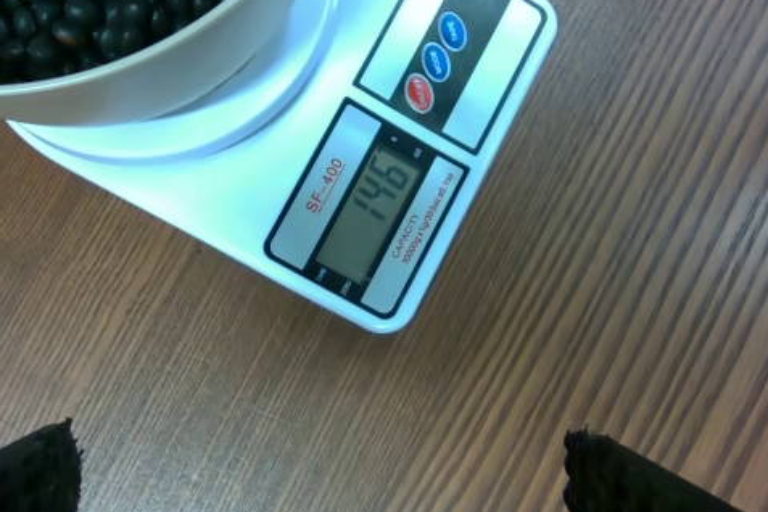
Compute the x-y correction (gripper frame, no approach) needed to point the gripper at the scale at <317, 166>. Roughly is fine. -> You'd move 0.01 m left and 0.02 m up.
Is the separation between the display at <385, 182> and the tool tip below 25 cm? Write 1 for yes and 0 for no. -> 1
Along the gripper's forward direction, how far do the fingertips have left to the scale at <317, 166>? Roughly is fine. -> 0.12 m ahead.
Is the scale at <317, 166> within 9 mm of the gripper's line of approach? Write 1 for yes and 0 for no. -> 0
